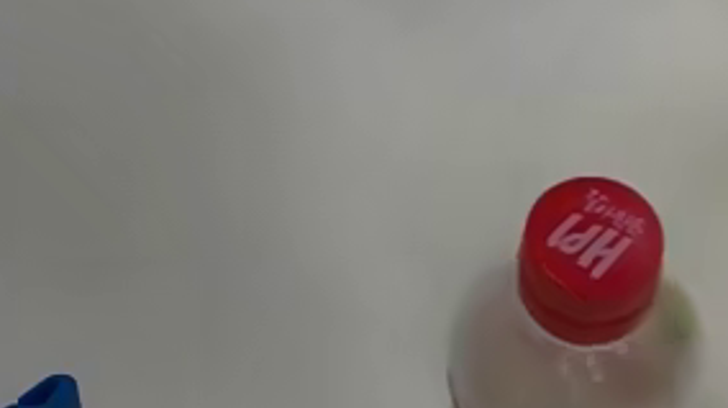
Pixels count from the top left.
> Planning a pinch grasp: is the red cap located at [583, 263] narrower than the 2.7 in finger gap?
yes
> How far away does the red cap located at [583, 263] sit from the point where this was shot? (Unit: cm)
21.0 cm
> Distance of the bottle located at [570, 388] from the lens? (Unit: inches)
9.2 in
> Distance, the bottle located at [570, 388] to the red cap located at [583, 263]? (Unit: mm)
41 mm
